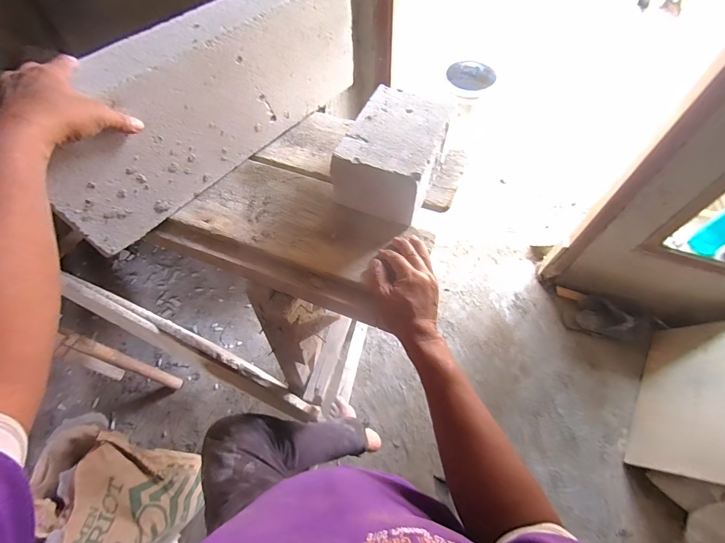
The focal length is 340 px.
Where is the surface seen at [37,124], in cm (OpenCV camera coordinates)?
(-30.0, -13.6, 31.2)

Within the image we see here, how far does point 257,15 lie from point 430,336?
509 millimetres

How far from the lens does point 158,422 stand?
1347 millimetres

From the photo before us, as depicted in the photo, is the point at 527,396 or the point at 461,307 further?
the point at 461,307

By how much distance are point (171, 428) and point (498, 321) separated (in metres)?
1.43

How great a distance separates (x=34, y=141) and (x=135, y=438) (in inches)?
54.16

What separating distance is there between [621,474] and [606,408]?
21.7 centimetres

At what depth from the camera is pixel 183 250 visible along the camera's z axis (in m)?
1.78

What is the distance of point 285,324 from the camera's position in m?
0.53

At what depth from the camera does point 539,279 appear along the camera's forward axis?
1.58 meters

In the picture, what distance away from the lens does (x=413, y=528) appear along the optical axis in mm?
240

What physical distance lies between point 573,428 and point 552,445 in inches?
4.03

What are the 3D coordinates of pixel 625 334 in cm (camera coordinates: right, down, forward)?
(108.9, 26.0, 140.2)

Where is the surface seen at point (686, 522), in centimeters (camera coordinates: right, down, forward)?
(102.5, 79.7, 107.2)

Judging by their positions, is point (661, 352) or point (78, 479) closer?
point (78, 479)

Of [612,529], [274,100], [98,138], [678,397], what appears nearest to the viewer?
[98,138]

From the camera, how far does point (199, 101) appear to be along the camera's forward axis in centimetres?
48.1

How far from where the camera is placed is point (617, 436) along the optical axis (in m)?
1.24

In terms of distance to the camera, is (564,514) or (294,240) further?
(564,514)

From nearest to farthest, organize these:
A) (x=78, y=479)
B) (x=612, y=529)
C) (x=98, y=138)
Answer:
(x=98, y=138) → (x=78, y=479) → (x=612, y=529)

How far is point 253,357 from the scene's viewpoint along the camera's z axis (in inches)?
58.36

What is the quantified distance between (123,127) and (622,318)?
1752mm

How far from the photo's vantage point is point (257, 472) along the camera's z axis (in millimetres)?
642
